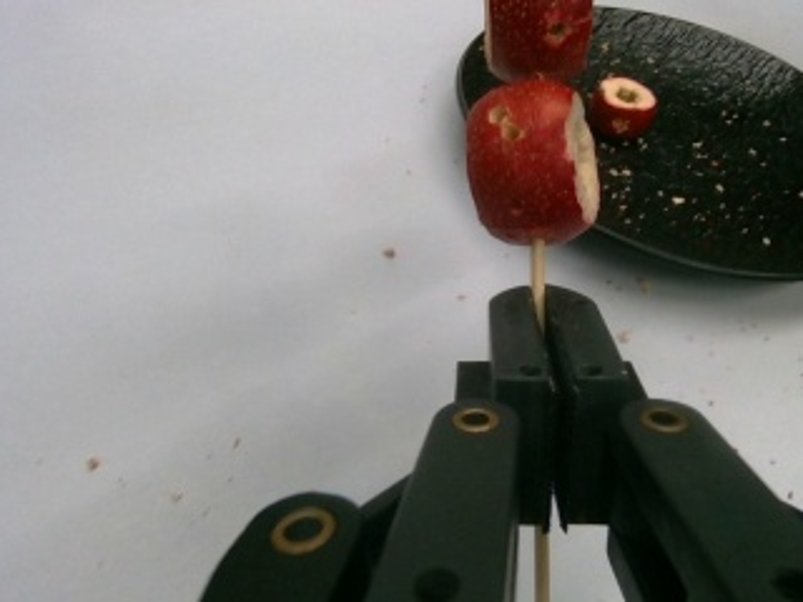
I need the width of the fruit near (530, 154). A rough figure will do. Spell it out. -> Twenty-two millimetres
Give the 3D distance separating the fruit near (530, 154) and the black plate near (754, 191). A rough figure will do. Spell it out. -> One hundred ninety-six millimetres
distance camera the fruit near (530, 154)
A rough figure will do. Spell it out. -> Eighty-seven millimetres
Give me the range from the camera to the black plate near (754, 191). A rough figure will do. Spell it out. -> Two hundred forty-four millimetres
